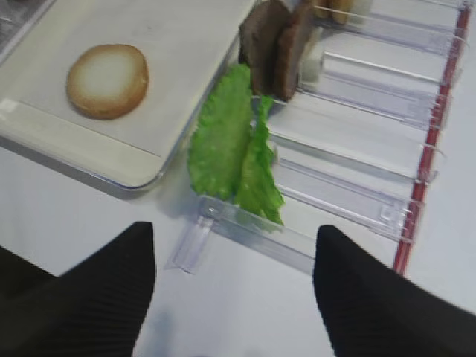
Along the gripper frame's vertical axis, how far is the bun near (108,78) from where the gripper points, in meters?
Answer: 0.010 m up
How far left/right must the TCP travel to sit in line with the bun near (108,78)?
[1] 0.146 m right
[2] 0.146 m left
Answer: 2
tcp to the bun near (108,78) along the approach axis, how far
[1] 0.541 m
[2] 0.315 m
Answer: 2
